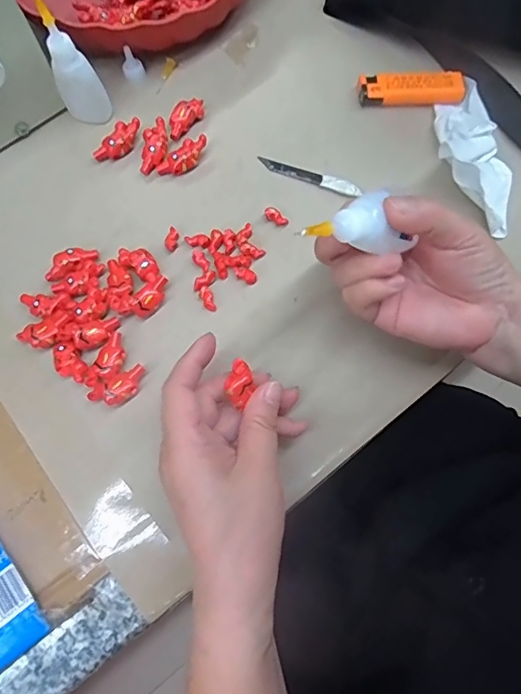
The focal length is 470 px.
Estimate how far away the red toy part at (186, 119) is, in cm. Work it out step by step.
Edges: (170, 131), (203, 101)
Physical span parallel to the image plane ≈ 3.5 cm
Span in the image = √((203 - 170)² + (131 - 101)²) = 45 px
Depth = focal length · physical span / span in the image = 470 · 3.5 / 45 = 36.6 cm
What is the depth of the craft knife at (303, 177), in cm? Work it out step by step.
Edges: (257, 158), (362, 193)
Physical span parallel to the image plane ≈ 8.3 cm
Span in the image = √((362 - 257)² + (193 - 158)²) = 111 px
Depth = focal length · physical span / span in the image = 470 · 8.3 / 111 = 35.1 cm
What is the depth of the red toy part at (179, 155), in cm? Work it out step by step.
Edges: (159, 175), (206, 136)
Physical span parallel to the image plane ≈ 4.6 cm
Span in the image = √((206 - 159)² + (175 - 136)²) = 61 px
Depth = focal length · physical span / span in the image = 470 · 4.6 / 61 = 35.4 cm
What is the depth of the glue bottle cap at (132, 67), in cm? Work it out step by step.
Edges: (124, 45), (139, 82)
Physical span parallel to the image plane ≈ 3.2 cm
Span in the image = √((139 - 124)² + (82 - 45)²) = 40 px
Depth = focal length · physical span / span in the image = 470 · 3.2 / 40 = 37.6 cm
